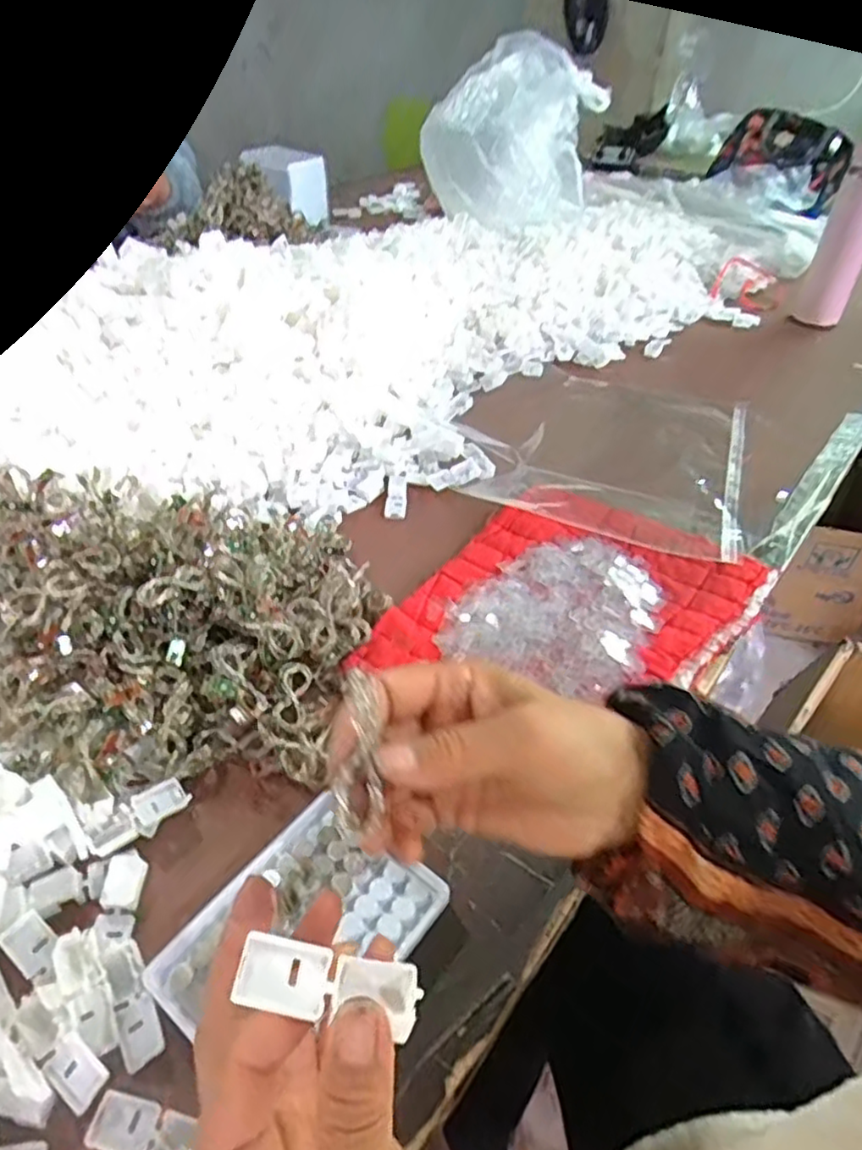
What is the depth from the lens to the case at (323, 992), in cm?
20.4
